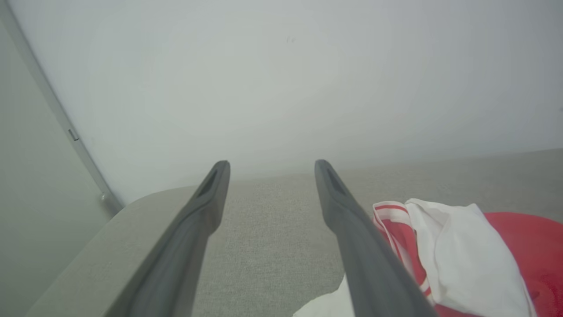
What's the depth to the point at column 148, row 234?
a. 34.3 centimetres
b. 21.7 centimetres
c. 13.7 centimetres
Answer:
a
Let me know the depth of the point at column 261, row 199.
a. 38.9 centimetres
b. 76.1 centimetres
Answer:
a
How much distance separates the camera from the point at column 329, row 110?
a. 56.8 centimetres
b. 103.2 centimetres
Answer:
a
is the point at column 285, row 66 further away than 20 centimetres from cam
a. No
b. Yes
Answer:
b
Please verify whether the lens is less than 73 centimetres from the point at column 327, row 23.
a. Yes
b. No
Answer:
a
